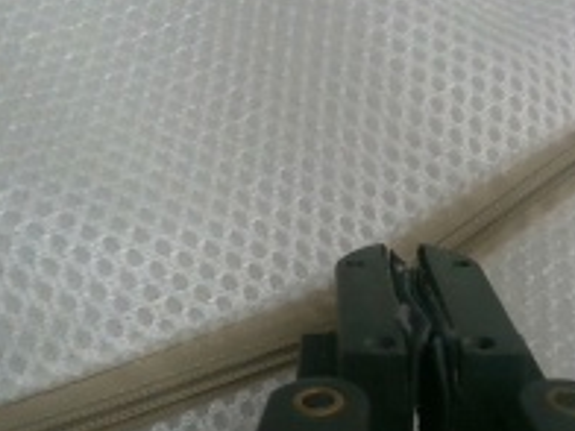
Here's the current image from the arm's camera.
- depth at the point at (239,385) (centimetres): 9
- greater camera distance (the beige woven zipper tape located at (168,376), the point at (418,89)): point at (418,89)
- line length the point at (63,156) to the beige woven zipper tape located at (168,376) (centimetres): 5
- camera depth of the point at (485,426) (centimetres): 7
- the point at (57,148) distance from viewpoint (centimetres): 12
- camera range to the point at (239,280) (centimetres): 10
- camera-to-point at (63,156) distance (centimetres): 12
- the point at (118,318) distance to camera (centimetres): 10
